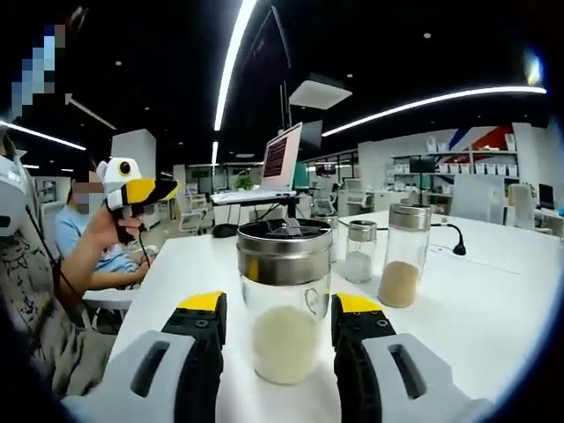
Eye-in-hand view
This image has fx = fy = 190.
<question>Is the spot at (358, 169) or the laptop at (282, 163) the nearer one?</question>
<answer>The closer one is the laptop at (282, 163).</answer>
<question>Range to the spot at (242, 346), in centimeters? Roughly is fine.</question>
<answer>14 cm from the camera.</answer>
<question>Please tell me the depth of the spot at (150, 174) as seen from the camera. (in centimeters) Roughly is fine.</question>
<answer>Roughly 402 cm from the viewpoint.</answer>
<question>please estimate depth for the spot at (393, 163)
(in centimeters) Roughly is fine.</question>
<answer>I'd estimate 434 cm.</answer>
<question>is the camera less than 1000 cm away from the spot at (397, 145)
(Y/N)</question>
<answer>Y</answer>
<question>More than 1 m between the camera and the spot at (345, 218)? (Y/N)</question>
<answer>N</answer>
